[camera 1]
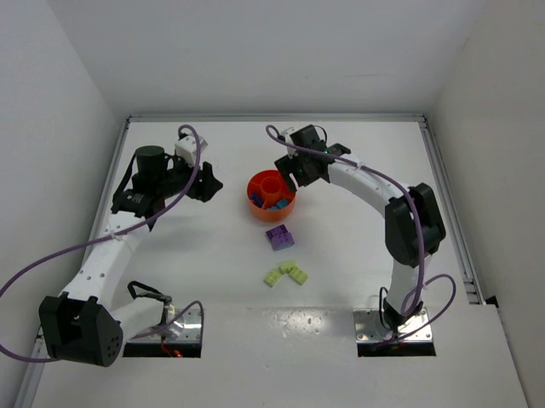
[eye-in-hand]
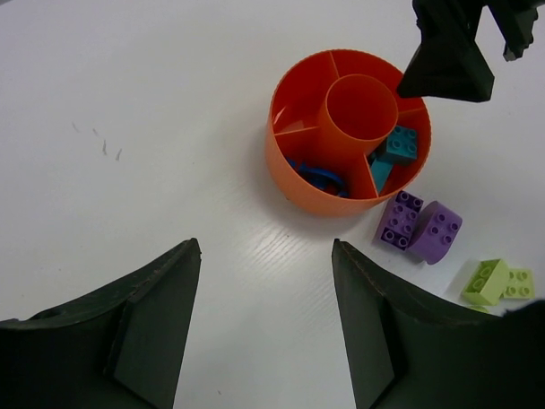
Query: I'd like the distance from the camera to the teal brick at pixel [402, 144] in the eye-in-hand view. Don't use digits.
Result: three hundred twenty-seven millimetres
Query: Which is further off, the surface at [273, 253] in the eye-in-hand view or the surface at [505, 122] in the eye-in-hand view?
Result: the surface at [505, 122] in the eye-in-hand view
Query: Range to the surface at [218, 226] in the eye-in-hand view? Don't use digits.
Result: three hundred sixty-six millimetres
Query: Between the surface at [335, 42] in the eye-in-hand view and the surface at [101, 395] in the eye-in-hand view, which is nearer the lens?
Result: the surface at [101, 395] in the eye-in-hand view
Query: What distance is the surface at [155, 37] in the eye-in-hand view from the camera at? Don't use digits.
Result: four hundred fourteen millimetres
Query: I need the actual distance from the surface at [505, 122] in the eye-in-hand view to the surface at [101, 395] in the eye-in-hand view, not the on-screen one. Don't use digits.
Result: five hundred sixteen millimetres
